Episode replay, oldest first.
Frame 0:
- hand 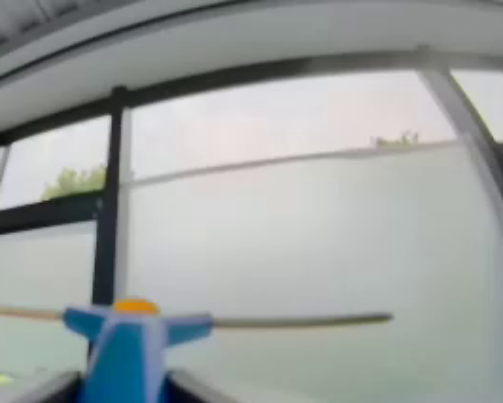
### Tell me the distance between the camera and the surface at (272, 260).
Approx. 1085 millimetres

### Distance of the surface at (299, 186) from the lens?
Approx. 1242 millimetres

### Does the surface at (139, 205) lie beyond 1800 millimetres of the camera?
No

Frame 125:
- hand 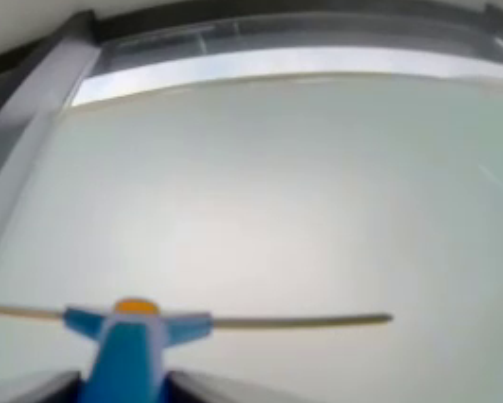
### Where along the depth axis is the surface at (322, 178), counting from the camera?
Approx. 404 millimetres

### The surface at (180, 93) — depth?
Approx. 560 millimetres

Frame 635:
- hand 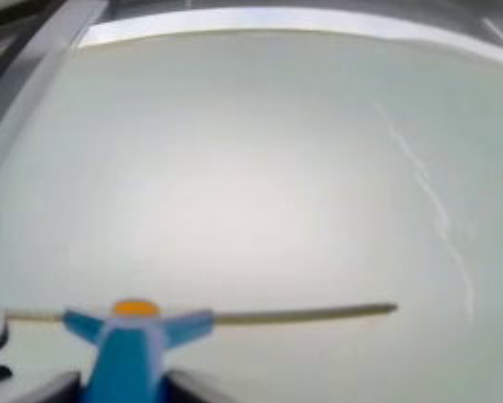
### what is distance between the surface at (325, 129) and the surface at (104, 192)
Approx. 391 millimetres

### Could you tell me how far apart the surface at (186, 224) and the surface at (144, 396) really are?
Approx. 314 millimetres

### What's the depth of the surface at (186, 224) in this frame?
Approx. 388 millimetres

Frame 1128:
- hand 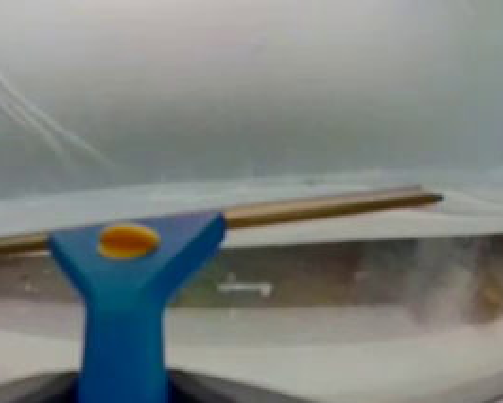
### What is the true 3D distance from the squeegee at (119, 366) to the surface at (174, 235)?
Approx. 62 millimetres

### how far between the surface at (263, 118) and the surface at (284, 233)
Approx. 74 millimetres

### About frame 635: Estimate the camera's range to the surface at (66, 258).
Approx. 331 millimetres

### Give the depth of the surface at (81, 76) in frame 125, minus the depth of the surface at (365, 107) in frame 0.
-863 millimetres

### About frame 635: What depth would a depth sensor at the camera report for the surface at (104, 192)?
Approx. 404 millimetres

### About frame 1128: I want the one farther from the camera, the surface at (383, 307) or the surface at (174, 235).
The surface at (383, 307)

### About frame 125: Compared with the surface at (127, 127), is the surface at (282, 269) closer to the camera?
Yes

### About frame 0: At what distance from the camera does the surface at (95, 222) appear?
Approx. 1069 millimetres

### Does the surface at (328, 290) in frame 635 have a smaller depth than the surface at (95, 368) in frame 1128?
No

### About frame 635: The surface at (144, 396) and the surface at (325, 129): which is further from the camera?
The surface at (325, 129)

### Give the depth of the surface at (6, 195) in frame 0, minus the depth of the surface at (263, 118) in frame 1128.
1045 millimetres

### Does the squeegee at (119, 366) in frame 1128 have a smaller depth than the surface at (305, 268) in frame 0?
Yes

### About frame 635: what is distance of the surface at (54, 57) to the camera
Approx. 615 millimetres

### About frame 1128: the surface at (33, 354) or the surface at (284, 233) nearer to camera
The surface at (284, 233)

